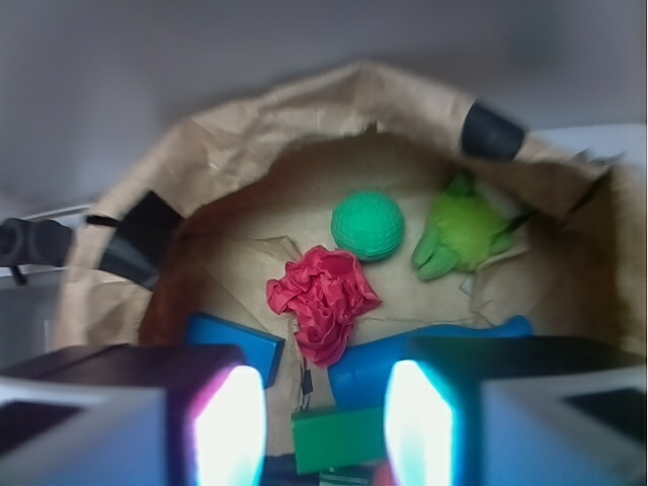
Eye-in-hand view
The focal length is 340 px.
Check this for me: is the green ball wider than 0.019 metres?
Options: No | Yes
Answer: Yes
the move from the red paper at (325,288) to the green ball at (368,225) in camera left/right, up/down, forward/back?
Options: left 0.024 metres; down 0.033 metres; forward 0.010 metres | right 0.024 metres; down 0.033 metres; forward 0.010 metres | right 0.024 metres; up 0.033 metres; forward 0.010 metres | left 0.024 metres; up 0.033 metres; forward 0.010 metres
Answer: right 0.024 metres; up 0.033 metres; forward 0.010 metres
